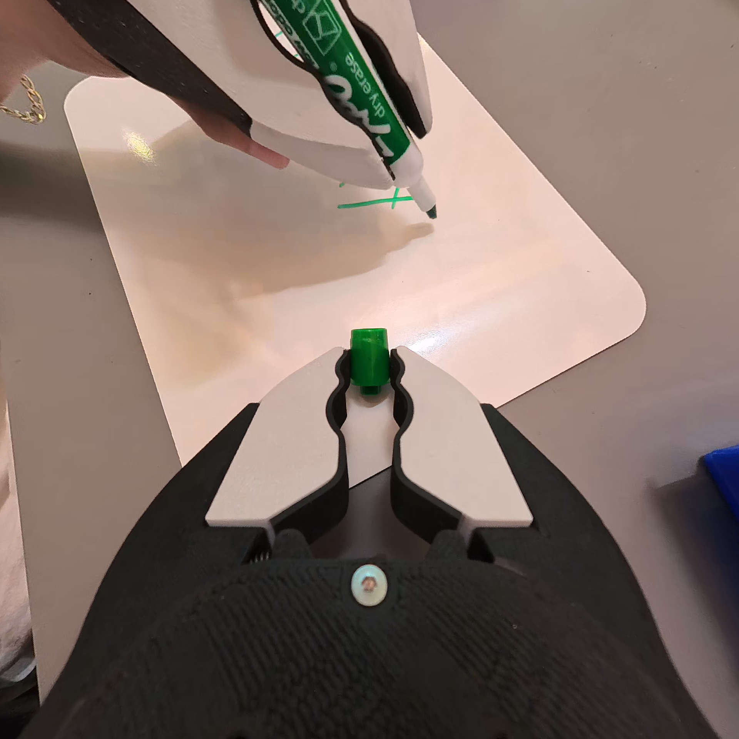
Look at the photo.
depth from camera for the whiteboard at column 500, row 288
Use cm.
15.5 cm

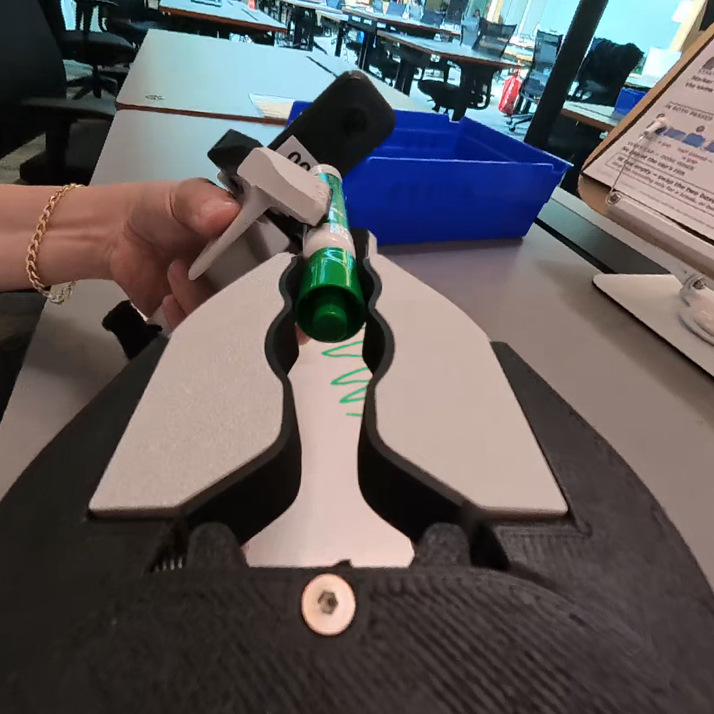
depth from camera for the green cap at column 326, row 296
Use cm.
11.5 cm

